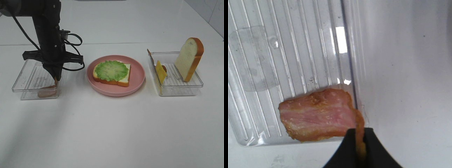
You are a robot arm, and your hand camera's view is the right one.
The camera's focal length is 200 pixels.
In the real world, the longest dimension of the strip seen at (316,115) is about 0.07 m.
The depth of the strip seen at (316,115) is 0.17 m.
